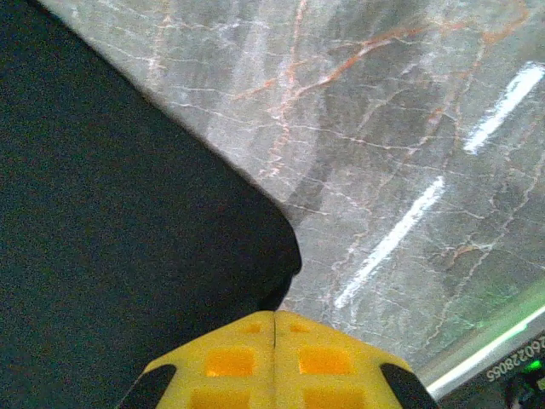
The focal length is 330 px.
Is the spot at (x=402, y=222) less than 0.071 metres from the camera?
No
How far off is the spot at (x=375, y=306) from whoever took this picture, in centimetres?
It's about 17.3 centimetres away.
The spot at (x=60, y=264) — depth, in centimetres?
Looks like 18.1 centimetres.
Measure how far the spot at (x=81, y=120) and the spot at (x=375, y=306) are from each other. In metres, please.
The distance is about 0.173 metres.
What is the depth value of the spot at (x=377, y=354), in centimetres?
The depth is 6.7 centimetres.
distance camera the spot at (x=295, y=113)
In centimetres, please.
About 13.9 centimetres.
